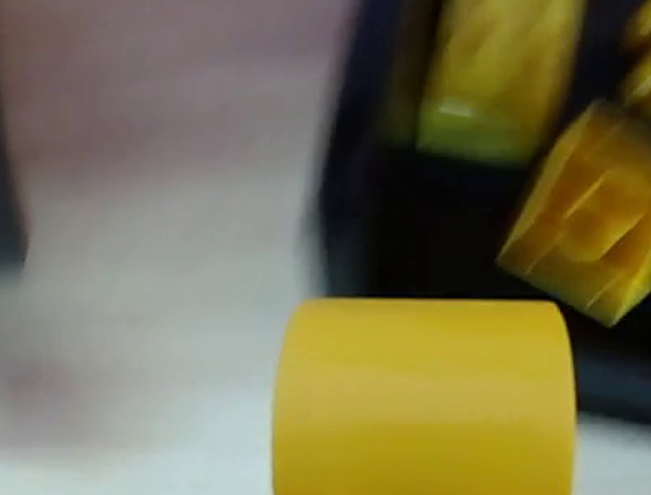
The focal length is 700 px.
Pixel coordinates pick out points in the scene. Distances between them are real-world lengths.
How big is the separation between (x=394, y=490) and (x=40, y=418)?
0.198 metres

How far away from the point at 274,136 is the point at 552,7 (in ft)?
0.286

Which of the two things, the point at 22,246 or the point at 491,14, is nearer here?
the point at 491,14

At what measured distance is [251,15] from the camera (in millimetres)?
202

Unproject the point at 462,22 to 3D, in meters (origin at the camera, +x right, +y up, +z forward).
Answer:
(0.033, 0.057, 0.167)

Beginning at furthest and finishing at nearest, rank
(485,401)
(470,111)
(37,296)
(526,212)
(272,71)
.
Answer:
1. (37,296)
2. (272,71)
3. (470,111)
4. (526,212)
5. (485,401)

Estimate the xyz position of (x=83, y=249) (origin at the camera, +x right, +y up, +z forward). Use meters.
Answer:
(-0.080, 0.000, 0.218)

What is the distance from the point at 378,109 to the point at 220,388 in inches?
4.81

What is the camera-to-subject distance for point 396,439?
0.067 meters

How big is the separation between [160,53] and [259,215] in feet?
0.201

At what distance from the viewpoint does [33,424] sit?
22.8 centimetres

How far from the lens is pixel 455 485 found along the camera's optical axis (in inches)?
2.58

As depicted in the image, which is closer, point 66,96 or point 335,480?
point 335,480

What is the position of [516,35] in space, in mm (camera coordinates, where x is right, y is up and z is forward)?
(47, 54, 165)

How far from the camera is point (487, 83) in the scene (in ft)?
0.548

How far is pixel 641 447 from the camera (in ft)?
0.609

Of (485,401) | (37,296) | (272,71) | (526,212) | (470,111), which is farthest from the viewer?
(37,296)

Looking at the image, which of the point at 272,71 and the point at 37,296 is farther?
the point at 37,296

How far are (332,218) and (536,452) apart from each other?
0.213ft

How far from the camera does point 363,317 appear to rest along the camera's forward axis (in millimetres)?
76

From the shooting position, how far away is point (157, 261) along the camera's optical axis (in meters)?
0.213

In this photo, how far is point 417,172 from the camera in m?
0.189

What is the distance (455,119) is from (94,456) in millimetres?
162
